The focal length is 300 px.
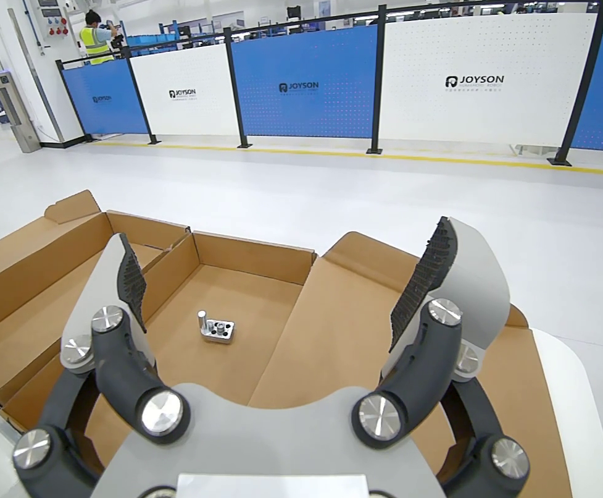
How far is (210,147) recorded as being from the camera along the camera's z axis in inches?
115.59

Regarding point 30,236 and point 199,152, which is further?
point 199,152

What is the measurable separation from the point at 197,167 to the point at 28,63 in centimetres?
307.3

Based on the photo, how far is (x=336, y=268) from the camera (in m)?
0.401

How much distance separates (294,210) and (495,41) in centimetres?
170.1

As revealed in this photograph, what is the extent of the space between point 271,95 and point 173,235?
2297 millimetres

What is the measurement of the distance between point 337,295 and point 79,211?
0.543 m

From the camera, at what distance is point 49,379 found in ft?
0.982

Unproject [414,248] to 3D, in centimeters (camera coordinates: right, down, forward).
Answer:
(52.1, 0.7, 148.7)

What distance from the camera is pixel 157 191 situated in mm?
2160

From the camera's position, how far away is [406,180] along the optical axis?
2.059 meters

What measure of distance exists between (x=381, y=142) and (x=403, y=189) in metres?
0.652

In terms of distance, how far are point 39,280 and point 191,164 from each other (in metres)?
2.357

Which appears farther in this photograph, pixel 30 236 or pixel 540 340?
pixel 30 236

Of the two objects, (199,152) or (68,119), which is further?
(68,119)

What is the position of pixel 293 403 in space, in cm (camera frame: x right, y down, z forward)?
(-1.1, 13.3, 26.9)

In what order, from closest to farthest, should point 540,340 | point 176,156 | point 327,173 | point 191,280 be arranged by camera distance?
point 540,340 → point 191,280 → point 327,173 → point 176,156

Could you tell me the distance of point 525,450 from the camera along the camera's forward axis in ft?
0.883

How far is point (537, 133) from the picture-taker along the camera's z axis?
80.93 inches

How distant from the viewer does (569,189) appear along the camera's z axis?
1878mm

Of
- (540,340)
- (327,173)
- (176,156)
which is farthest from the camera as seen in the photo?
(176,156)

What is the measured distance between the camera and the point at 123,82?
2.957 metres

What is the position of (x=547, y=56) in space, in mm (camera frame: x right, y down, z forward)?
(1553, -1189, 1745)
